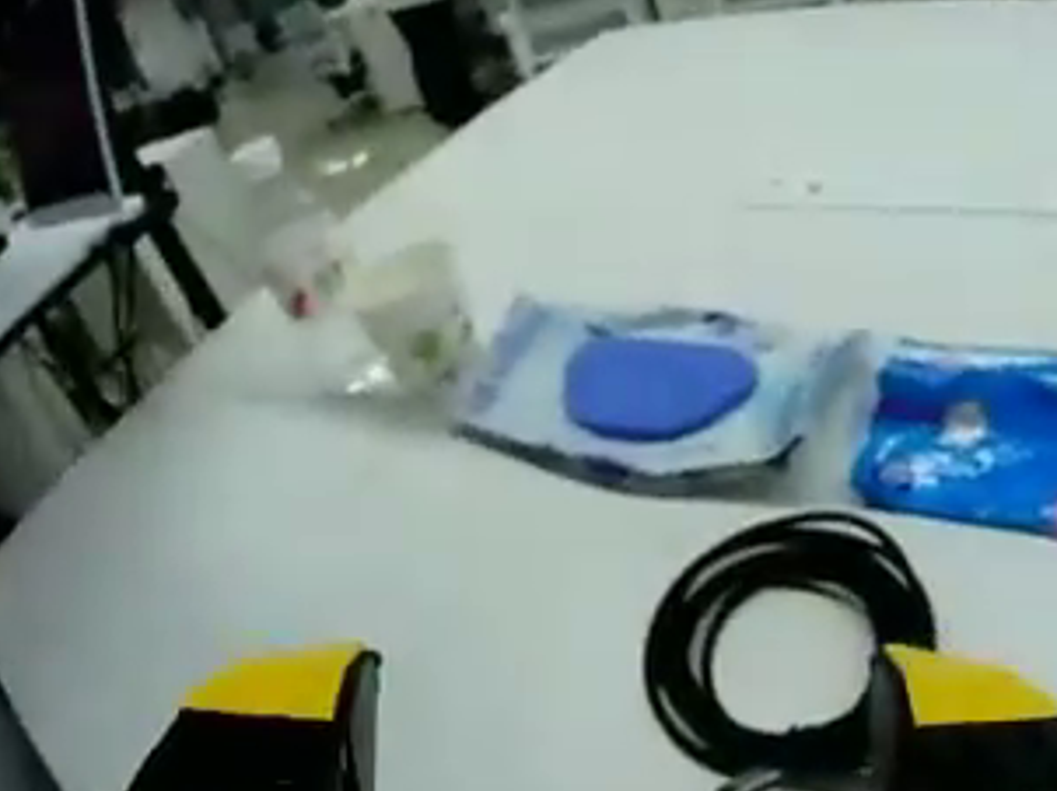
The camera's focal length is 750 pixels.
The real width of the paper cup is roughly 0.060 meters.
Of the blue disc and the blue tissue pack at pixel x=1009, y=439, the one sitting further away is the blue disc.
